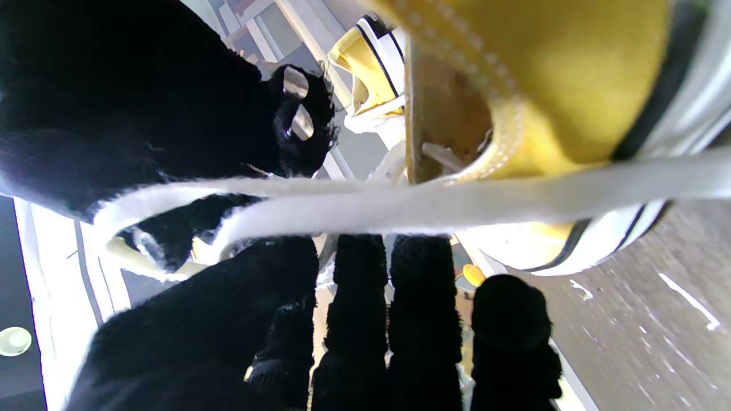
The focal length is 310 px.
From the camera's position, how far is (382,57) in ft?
0.888

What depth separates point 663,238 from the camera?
4.39 inches

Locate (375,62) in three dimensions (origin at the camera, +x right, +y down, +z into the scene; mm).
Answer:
(19, -144, 281)

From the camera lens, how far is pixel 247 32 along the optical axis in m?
0.789

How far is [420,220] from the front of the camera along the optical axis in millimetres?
86

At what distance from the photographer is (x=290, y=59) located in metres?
0.723

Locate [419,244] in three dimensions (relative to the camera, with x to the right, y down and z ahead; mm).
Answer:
(22, 8, 106)

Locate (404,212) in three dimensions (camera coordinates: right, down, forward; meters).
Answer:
(0.014, -0.003, 0.088)

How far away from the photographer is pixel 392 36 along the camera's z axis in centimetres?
25.8

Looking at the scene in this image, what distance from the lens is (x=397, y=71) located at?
0.277 m

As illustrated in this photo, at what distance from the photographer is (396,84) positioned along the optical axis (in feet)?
0.947

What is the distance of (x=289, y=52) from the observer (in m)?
0.727
